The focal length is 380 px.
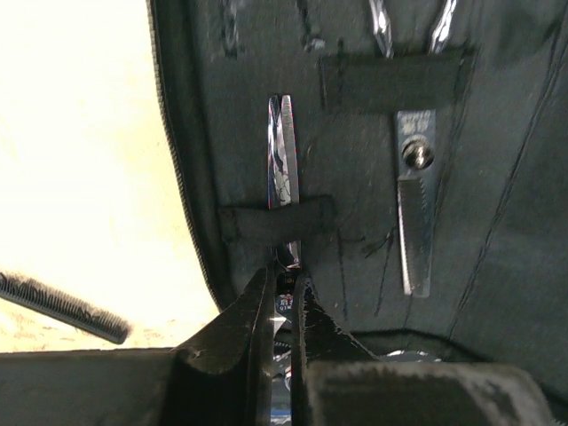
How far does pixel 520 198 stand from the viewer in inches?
4.84

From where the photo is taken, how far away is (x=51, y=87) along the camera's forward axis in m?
0.129

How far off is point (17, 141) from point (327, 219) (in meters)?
0.117

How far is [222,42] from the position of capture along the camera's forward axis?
0.106 metres

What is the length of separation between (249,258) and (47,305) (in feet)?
0.408

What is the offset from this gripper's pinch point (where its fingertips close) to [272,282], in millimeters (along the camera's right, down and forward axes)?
(-5, -3, -24)

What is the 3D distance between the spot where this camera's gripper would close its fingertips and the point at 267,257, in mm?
11

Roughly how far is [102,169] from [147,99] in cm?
3.8

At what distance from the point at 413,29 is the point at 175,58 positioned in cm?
6.4

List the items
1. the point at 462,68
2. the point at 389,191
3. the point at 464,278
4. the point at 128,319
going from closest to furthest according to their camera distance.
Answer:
1. the point at 462,68
2. the point at 389,191
3. the point at 464,278
4. the point at 128,319

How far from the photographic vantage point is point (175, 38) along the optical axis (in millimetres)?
105

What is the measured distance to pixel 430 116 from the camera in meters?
0.110

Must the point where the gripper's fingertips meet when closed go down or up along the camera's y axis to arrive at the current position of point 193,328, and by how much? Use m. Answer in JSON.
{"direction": "down", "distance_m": 0.037}

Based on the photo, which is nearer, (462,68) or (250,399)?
(250,399)

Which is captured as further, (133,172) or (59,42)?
(133,172)

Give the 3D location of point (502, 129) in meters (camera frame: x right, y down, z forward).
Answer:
(0.066, -0.025, 0.111)

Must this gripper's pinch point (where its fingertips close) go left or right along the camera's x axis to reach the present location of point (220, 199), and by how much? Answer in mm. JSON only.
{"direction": "left", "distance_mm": 23}

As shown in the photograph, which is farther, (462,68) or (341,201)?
(341,201)

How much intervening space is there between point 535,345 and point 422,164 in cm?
10.3

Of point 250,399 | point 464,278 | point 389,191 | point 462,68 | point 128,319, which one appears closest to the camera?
point 250,399

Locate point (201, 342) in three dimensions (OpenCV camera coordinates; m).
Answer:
(-0.017, 0.027, 0.080)

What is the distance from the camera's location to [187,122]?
0.117m

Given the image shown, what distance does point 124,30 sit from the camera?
0.375 ft

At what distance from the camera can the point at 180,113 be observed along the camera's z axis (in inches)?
4.54

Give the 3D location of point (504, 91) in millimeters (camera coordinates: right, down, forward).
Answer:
(63, -35, 105)

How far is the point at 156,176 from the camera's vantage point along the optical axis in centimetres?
14.6

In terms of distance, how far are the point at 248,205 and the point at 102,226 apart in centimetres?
7.2
